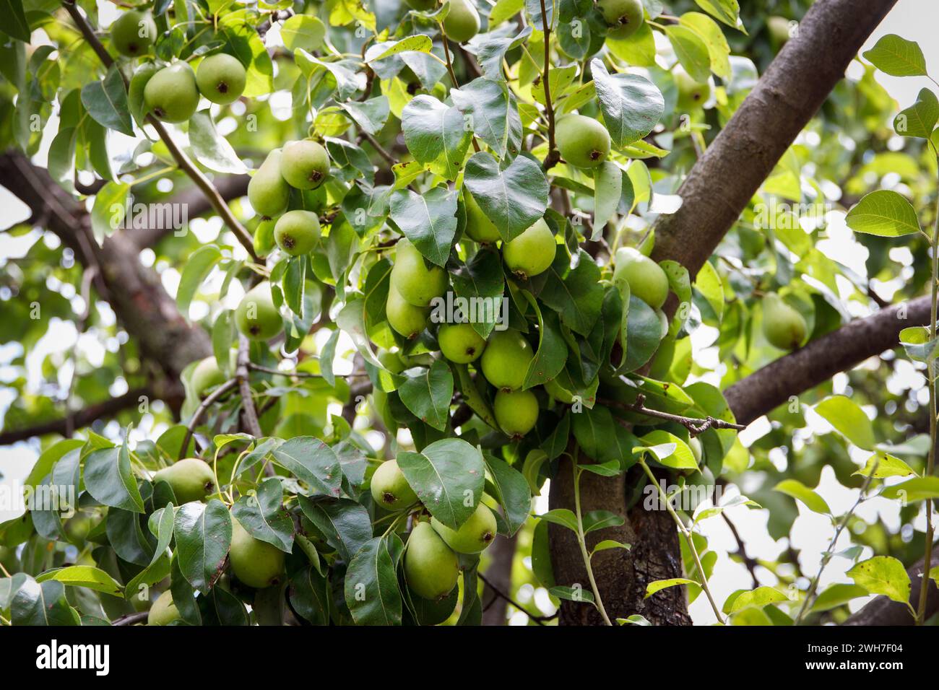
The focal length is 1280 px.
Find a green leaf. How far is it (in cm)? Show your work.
Pixel: (202, 542)
Opposite edges: (200, 590), (205, 503)
Apparent size = √((205 − 200)² + (590 − 503)²) = 87 px
Real size ≈ 7.2 cm
Distance = focal length × real size / apparent size = 1280 × 7.2 / 87 = 105.9 cm
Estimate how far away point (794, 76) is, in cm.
130.7
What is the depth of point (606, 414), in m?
1.17
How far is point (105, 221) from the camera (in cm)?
138.2
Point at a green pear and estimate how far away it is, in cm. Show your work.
Pixel: (430, 564)
Opposite edges: (419, 522), (440, 598)
Apparent size = √((440 − 419)² + (598 − 522)²) = 79 px
Real size ≈ 6.7 cm
Distance = focal length × real size / apparent size = 1280 × 6.7 / 79 = 108.6 cm
